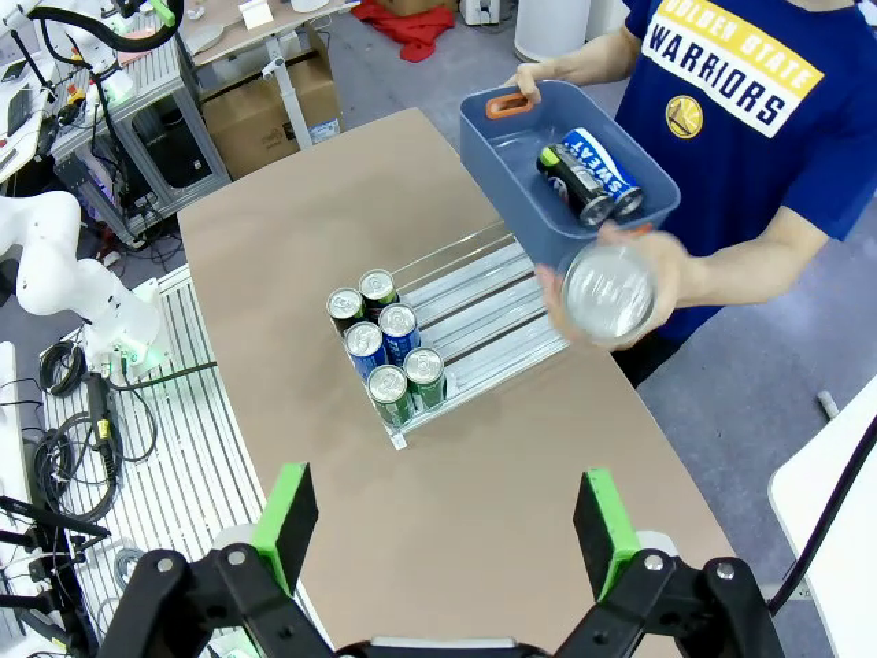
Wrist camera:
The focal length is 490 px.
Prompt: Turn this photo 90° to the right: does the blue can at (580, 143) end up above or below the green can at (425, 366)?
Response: below

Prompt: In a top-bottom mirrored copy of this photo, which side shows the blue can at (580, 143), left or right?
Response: right

